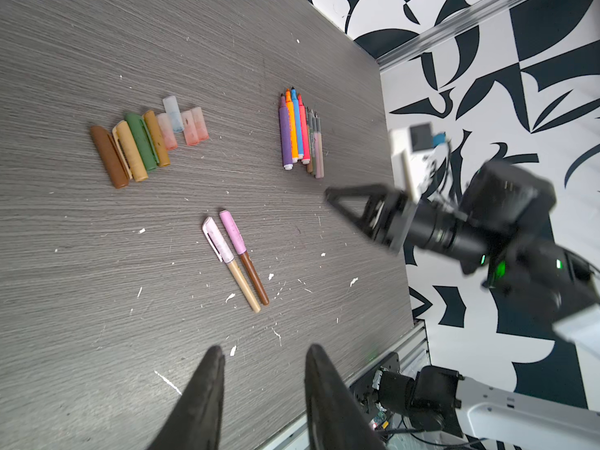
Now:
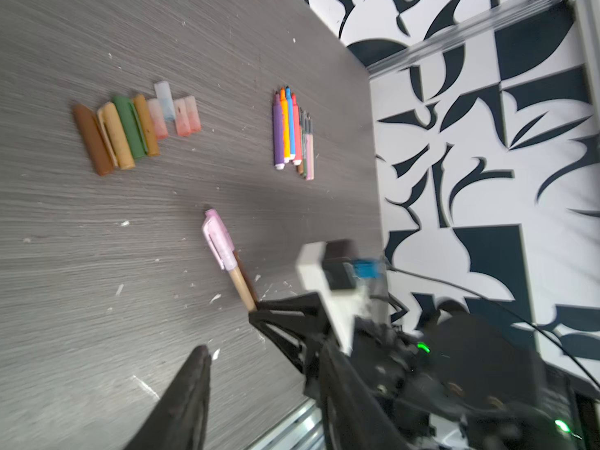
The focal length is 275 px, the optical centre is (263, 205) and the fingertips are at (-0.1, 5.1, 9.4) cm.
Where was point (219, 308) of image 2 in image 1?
[234, 306]
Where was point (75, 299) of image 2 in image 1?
[100, 302]
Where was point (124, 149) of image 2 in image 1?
[137, 162]
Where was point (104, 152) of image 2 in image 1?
[120, 167]
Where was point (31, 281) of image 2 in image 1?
[61, 287]
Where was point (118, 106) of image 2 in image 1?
[130, 123]
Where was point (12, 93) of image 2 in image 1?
[37, 121]
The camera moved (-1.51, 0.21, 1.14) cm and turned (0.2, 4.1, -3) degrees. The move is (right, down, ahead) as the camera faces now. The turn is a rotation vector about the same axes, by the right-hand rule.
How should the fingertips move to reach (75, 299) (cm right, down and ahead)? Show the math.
Match in image 1: (100, 302)
Lens distortion: small
Without the rotation = (100, 302) rotated by (-0.2, -4.1, 3) degrees = (67, 298)
Shift in x = 67 − 75 = -8 px, too small to triangulate
Depth by eye ≈ 23.0 cm
Right of the camera ≈ -15.8 cm
Down from the camera ≈ 7.4 cm
From the fingertips = (right, down, depth) − fingertips = (-15.8, 7.4, 23.0) − (-0.1, 5.1, 9.4) = (-15.7, 2.3, 13.6) cm
Between the fingers? no
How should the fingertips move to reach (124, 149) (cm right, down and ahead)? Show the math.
Match in image 1: (137, 162)
Lens distortion: small
Without the rotation = (137, 162) rotated by (-0.2, -4.1, 3) degrees = (115, 154)
Shift in x = 115 − 124 = -9 px, too small to triangulate
Depth by eye ≈ 26.0 cm
Right of the camera ≈ -13.2 cm
Down from the camera ≈ -5.0 cm
From the fingertips = (right, down, depth) − fingertips = (-13.2, -5.0, 26.0) − (-0.1, 5.1, 9.4) = (-13.1, -10.1, 16.6) cm
Between the fingers? no
